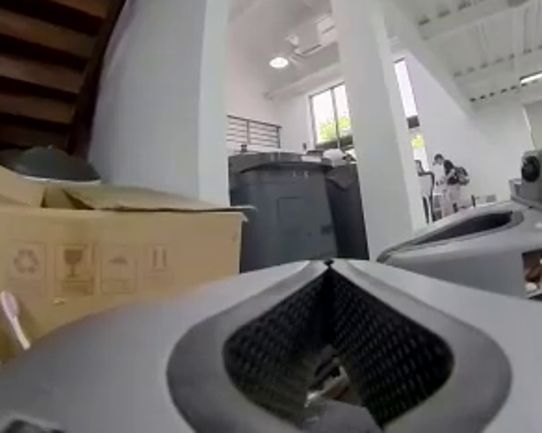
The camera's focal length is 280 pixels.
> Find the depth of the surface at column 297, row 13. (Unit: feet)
8.3
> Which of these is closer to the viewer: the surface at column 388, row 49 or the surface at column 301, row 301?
surface at column 301, row 301
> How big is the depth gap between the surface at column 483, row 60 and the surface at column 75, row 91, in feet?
4.3
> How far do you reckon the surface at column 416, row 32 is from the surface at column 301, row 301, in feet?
10.4
